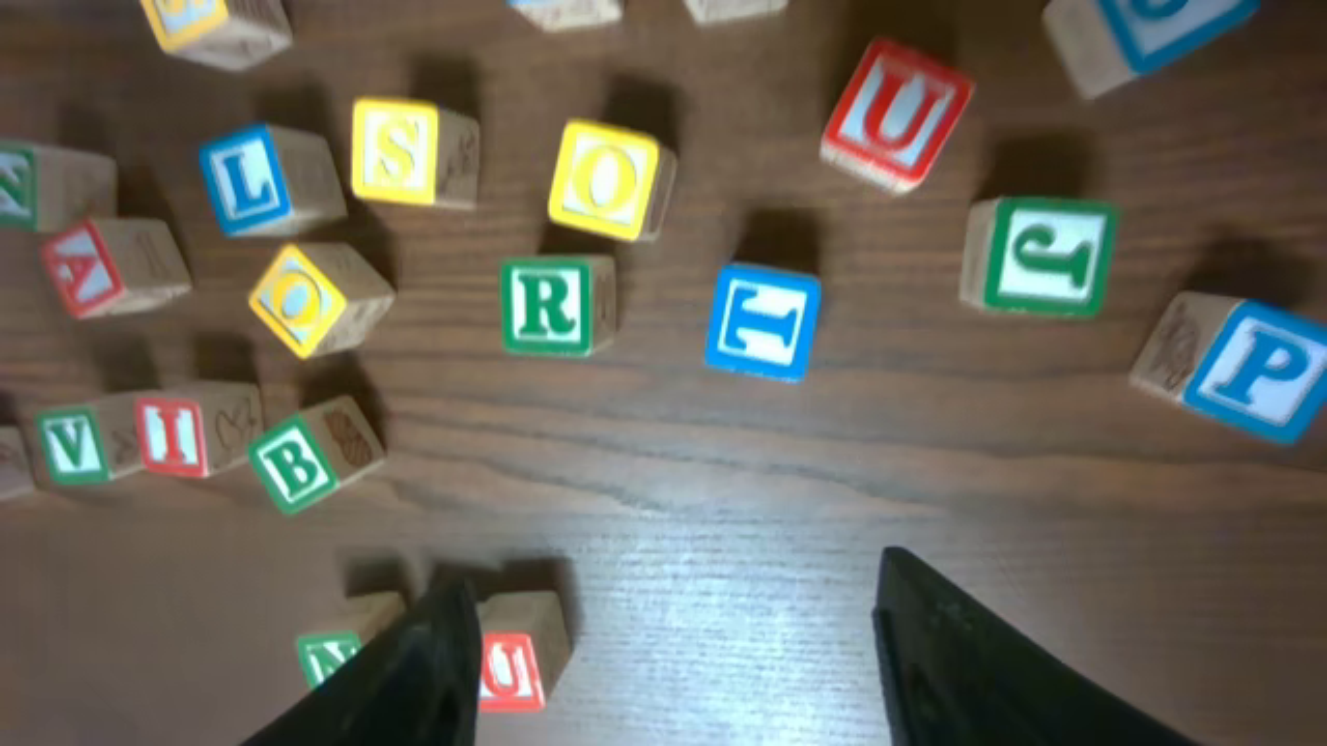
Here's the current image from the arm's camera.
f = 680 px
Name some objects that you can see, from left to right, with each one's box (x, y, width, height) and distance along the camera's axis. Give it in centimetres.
wooden alphabet block: [0, 141, 118, 91], 24.7 cm
wooden alphabet block: [35, 392, 108, 93], 26.2 cm
wooden alphabet block: [41, 218, 150, 101], 24.5 cm
wooden alphabet block: [135, 381, 128, 98], 25.0 cm
wooden alphabet block: [201, 124, 145, 112], 22.5 cm
wooden alphabet block: [249, 245, 145, 113], 22.9 cm
wooden alphabet block: [249, 396, 137, 120], 24.3 cm
wooden alphabet block: [352, 97, 129, 112], 21.2 cm
wooden alphabet block: [479, 593, 93, 120], 23.7 cm
wooden alphabet block: [502, 257, 116, 99], 21.1 cm
wooden alphabet block: [549, 120, 127, 122], 20.0 cm
wooden alphabet block: [821, 39, 154, 154], 18.0 cm
wooden alphabet block: [960, 197, 158, 120], 17.9 cm
wooden alphabet block: [1130, 292, 197, 154], 17.3 cm

